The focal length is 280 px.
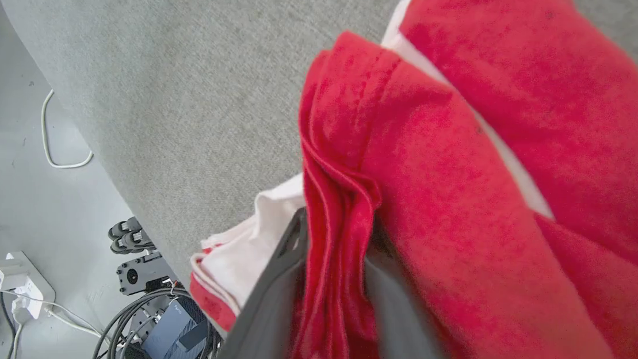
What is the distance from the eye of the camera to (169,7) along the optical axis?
0.449 ft

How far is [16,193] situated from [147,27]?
109.1 centimetres

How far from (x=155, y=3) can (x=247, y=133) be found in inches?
3.38

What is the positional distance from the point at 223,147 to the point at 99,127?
102mm

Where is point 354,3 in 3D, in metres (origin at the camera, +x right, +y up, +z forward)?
(0.013, 0.064, 0.100)

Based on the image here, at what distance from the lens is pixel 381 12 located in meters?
0.10

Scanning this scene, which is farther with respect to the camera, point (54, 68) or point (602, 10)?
point (54, 68)

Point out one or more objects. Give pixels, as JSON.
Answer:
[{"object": "garment", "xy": [486, 145]}, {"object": "floor", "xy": [72, 237]}]

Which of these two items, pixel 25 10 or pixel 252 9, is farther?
pixel 25 10

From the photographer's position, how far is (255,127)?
0.12 meters

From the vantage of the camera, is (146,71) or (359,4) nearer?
(359,4)

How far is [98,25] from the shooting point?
0.534ft

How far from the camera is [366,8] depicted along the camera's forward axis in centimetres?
9.9

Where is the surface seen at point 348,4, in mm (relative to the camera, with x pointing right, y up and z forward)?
(11, 64, 101)

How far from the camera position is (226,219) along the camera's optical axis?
137 mm

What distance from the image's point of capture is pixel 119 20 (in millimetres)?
154

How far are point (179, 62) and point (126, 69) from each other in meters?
0.04

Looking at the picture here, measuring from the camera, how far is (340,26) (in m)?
0.10
